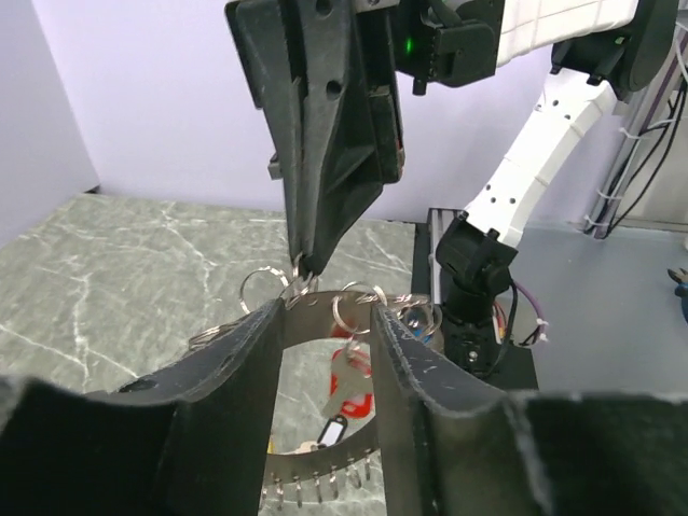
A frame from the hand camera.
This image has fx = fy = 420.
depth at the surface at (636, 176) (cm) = 69.8
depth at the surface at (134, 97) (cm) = 78.5
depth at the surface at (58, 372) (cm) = 51.5
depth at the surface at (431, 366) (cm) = 8.6
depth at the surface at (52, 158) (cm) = 79.7
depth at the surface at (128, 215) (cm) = 80.6
